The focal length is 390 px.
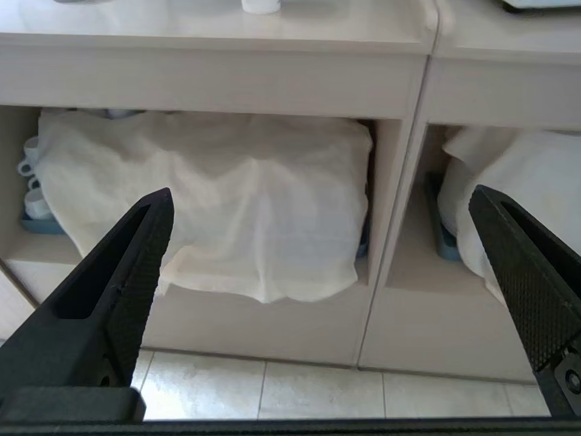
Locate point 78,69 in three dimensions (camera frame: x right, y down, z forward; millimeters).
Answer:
(-278, -195, 516)

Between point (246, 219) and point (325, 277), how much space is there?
0.20 metres

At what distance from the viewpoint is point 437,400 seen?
102.7 centimetres

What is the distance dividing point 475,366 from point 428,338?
0.19 m

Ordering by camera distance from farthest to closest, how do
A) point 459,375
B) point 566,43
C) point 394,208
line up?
1. point 459,375
2. point 394,208
3. point 566,43

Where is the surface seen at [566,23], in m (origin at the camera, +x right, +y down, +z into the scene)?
(0.345, -0.243, 0.488)

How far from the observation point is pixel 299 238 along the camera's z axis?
802 millimetres

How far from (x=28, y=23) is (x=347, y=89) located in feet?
1.39

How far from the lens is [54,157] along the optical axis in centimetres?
82.9

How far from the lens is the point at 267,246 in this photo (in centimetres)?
79.4

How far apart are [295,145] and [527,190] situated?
17.06 inches

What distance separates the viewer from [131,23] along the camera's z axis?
0.50 meters

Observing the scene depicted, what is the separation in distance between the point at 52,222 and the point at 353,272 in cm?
67.9

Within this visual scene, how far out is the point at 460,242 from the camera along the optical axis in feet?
2.54

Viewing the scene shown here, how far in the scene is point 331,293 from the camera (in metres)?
0.81

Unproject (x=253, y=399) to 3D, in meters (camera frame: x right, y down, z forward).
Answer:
(-0.097, 0.479, 1.041)

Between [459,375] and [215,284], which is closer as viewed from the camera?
[215,284]

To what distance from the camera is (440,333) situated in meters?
0.90

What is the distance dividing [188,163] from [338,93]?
371 millimetres

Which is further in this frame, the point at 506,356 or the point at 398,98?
the point at 506,356

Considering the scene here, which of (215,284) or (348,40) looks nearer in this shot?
(348,40)

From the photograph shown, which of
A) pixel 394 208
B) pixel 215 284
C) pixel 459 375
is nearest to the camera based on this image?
pixel 394 208

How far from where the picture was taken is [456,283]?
2.649 feet
